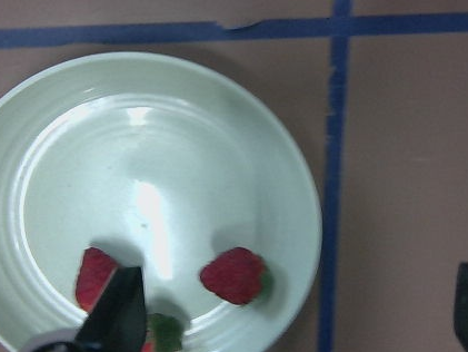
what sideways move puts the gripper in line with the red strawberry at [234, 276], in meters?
0.029 m left
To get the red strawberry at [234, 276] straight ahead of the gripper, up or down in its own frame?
down
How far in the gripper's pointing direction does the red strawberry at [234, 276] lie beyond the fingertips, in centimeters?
roughly 11.1 cm
